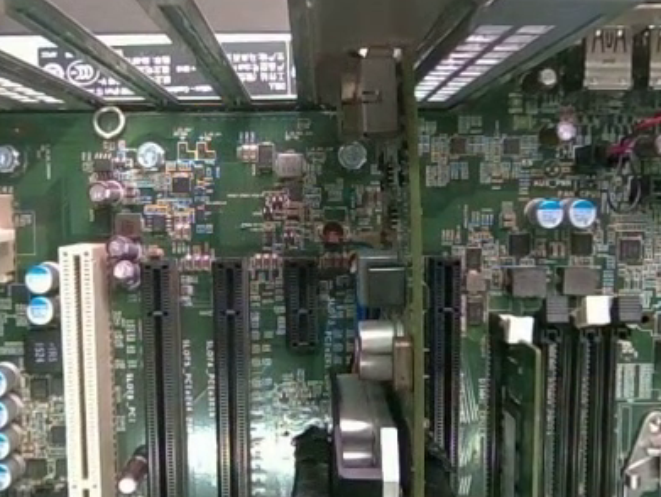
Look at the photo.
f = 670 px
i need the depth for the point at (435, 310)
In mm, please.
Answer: 192 millimetres.
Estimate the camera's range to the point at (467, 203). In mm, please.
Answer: 196 millimetres.
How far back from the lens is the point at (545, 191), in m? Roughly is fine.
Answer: 0.20 metres.
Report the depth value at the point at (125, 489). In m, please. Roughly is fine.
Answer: 0.19 metres.
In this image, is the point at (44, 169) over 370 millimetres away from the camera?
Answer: No.
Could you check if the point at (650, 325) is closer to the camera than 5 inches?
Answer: No.
